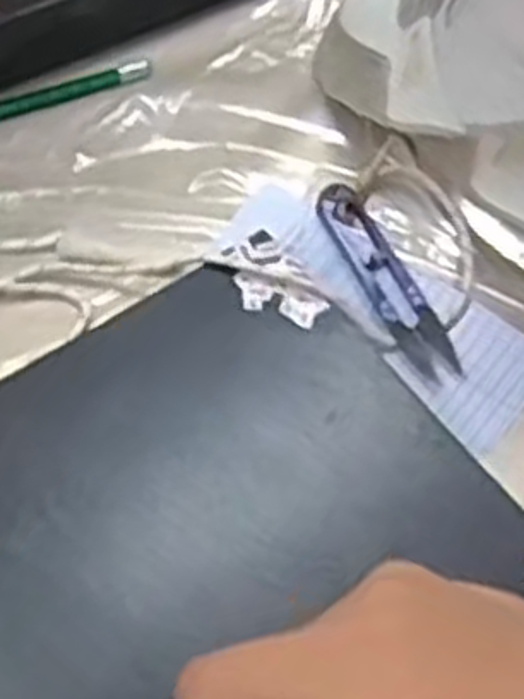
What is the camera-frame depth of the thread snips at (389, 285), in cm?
51.0
